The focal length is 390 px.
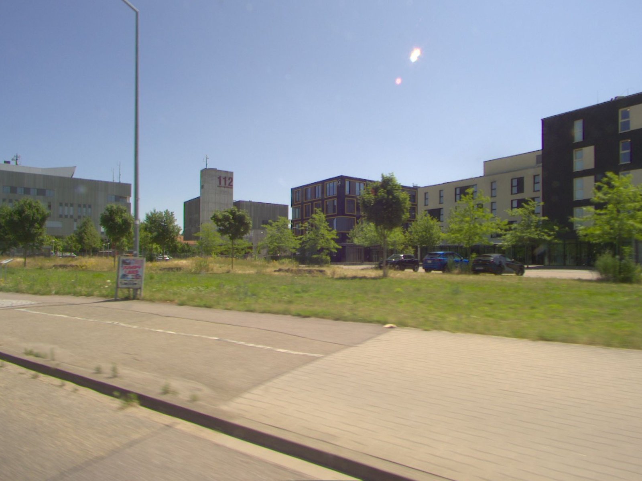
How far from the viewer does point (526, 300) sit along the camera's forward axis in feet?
39.2

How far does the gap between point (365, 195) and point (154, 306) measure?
14.9 m

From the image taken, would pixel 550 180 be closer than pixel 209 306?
No

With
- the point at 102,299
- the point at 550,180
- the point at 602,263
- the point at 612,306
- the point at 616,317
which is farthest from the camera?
the point at 550,180

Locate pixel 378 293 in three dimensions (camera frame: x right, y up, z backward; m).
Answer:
(2.05, -1.81, -13.97)

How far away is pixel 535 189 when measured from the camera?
5504cm

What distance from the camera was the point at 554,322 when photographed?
25.9 feet

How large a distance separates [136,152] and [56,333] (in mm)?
6529

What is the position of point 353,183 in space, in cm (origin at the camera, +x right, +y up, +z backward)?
(626, 1045, -7586)

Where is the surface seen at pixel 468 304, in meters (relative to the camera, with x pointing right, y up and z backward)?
(4.06, -1.71, -10.76)

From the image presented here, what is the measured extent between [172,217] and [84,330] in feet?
152

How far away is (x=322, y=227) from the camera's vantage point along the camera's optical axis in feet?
140

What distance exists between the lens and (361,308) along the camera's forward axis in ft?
33.2

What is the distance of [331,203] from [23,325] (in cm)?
7000

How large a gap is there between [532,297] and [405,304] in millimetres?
4887

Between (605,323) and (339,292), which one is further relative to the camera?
(339,292)

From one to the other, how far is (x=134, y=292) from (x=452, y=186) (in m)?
61.5

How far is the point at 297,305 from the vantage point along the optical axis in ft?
35.0

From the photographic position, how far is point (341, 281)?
63.3 feet

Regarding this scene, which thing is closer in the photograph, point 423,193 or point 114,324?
point 114,324

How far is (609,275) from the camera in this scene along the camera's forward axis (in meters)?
20.4

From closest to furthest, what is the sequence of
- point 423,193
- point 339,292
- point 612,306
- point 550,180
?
point 612,306 → point 339,292 → point 550,180 → point 423,193

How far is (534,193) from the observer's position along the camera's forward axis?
54.8 metres
